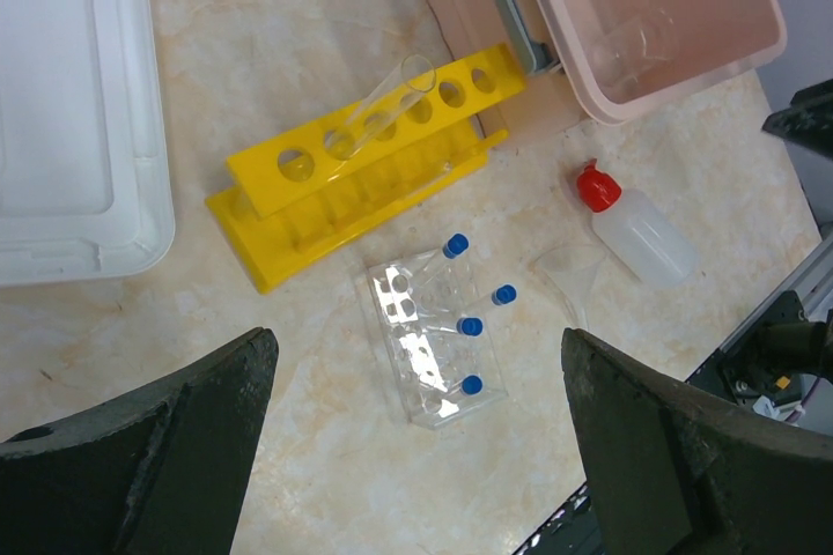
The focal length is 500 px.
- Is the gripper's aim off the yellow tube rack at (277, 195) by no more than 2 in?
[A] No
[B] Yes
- A
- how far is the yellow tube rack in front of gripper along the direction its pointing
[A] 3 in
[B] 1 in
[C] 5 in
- C
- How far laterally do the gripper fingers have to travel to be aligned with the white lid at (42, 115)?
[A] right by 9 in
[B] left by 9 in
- B
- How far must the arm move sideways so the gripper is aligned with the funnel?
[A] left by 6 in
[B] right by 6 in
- B
